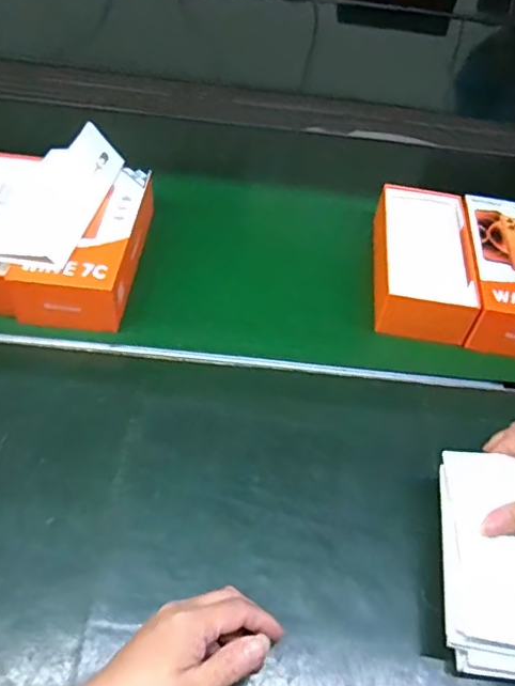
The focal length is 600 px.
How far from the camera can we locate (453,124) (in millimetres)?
815

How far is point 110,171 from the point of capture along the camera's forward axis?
59.3 centimetres

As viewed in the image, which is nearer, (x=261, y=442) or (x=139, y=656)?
(x=139, y=656)

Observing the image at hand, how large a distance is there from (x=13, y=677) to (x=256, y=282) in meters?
0.41

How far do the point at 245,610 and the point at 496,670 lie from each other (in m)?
0.17

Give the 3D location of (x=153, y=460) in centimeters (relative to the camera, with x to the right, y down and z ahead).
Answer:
(-8.1, 9.1, 46.8)

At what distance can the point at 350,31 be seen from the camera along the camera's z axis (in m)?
1.33

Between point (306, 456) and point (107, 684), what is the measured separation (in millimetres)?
218

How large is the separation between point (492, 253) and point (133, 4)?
3.489 ft

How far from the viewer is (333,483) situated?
478mm

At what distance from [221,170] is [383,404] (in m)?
0.45

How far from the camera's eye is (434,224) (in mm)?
615

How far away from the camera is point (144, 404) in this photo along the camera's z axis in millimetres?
494

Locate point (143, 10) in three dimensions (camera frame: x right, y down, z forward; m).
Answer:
(-0.245, -0.717, 1.272)

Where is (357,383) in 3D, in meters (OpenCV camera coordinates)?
(0.090, 0.036, 0.532)

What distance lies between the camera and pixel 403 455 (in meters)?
0.49

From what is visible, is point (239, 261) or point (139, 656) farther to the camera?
point (239, 261)

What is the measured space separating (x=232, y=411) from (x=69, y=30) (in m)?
1.16

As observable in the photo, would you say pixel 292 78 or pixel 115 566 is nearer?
pixel 115 566

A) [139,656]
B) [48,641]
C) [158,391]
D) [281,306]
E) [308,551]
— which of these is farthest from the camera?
[281,306]

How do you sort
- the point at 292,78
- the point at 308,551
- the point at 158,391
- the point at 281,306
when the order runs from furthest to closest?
the point at 292,78 > the point at 281,306 > the point at 158,391 > the point at 308,551

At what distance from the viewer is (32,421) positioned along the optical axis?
0.46m

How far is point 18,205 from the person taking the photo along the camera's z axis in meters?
0.60
